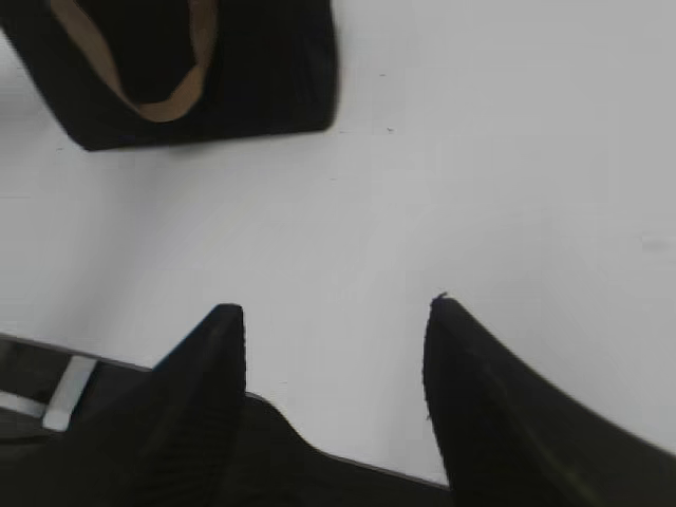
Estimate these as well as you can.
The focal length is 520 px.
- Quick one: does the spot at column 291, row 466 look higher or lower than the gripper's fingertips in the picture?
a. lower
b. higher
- a
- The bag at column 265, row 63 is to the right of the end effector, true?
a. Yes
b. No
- b
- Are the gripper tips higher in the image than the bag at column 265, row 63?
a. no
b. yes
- a
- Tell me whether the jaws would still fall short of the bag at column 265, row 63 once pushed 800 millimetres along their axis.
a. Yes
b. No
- b
